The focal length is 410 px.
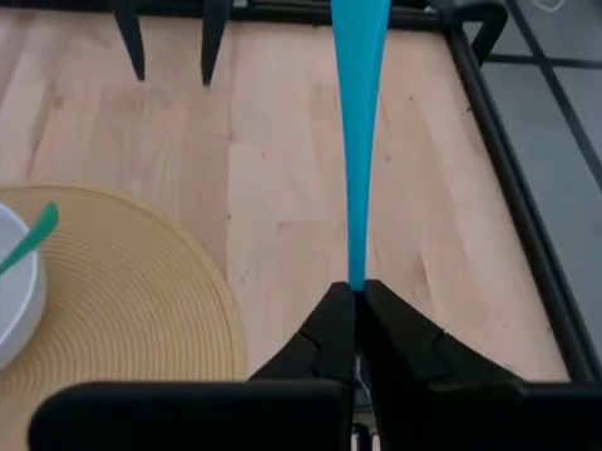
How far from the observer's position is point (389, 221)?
0.409 m

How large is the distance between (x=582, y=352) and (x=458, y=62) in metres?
0.382

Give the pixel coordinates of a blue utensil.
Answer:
(355, 113)

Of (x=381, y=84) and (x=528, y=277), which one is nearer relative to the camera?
(x=528, y=277)

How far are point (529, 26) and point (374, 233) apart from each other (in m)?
2.256

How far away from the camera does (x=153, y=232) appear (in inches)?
14.83

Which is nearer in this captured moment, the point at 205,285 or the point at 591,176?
the point at 205,285

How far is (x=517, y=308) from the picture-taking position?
0.374 metres

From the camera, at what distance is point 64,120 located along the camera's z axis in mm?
429

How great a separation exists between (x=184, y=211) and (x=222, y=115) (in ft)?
0.418

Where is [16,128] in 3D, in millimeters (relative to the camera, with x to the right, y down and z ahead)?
(-288, -99, 419)

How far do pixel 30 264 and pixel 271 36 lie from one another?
394 millimetres

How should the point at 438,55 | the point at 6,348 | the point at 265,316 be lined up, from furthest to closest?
the point at 438,55, the point at 265,316, the point at 6,348

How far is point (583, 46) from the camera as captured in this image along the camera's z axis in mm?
2023

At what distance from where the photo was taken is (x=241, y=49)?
1.676ft

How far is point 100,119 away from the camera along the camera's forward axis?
1.428 ft

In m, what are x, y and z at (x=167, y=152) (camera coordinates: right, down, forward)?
(-0.137, -0.076, 0.423)

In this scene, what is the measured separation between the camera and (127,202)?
1.274ft
